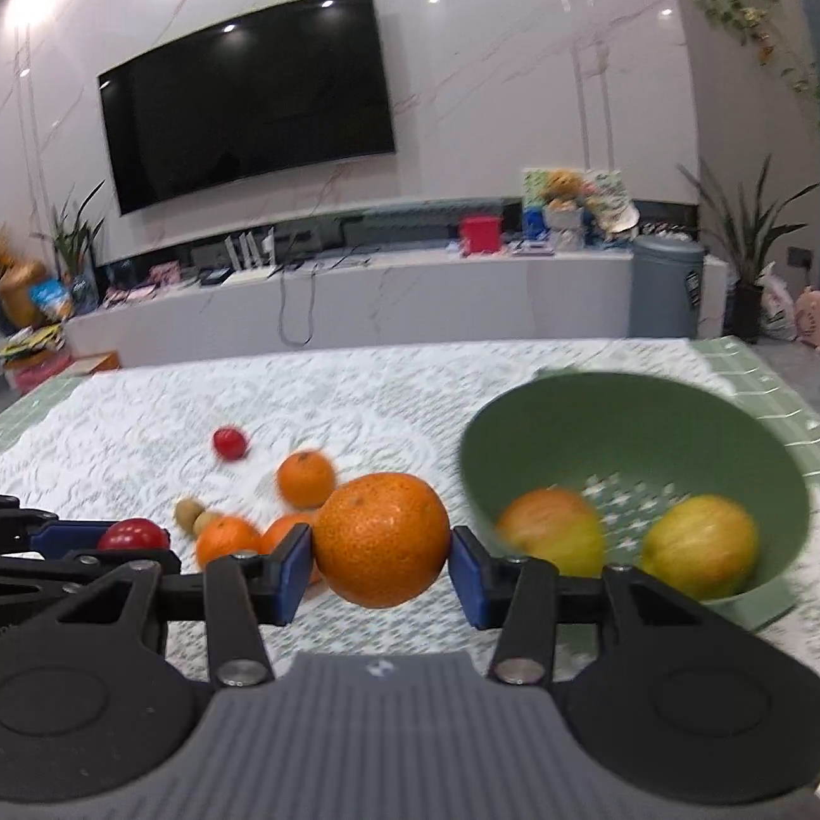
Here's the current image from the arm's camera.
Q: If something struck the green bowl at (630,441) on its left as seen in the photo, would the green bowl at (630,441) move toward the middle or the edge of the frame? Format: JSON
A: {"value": "the edge"}
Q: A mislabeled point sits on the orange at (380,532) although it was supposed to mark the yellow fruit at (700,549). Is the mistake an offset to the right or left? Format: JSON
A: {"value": "left"}
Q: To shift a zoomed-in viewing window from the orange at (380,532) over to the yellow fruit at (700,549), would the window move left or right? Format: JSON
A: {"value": "right"}
